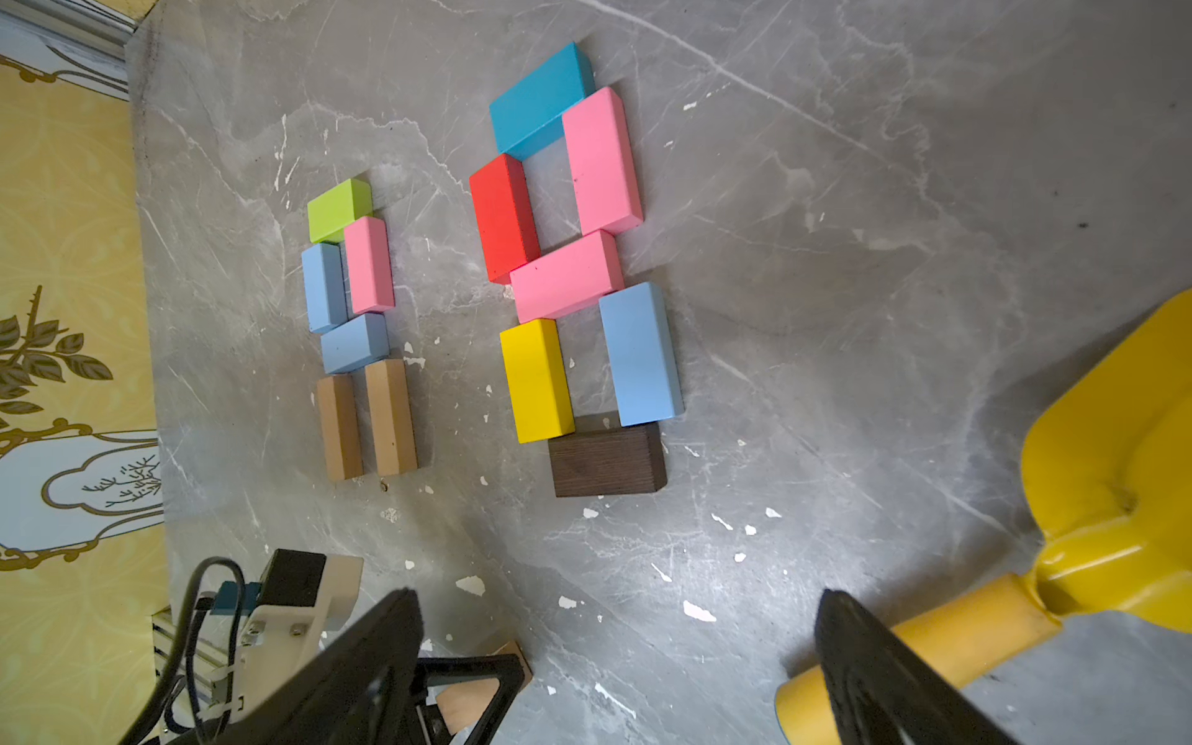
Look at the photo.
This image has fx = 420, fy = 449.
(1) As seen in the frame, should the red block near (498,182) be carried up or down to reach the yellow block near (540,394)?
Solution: down
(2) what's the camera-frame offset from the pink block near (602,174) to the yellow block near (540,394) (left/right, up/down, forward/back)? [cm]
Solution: left: 3.3, down: 10.0, forward: 2.2
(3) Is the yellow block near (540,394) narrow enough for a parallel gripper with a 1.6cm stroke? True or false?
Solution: False.
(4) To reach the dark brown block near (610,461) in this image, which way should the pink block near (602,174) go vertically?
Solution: down
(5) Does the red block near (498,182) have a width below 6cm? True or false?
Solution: True.
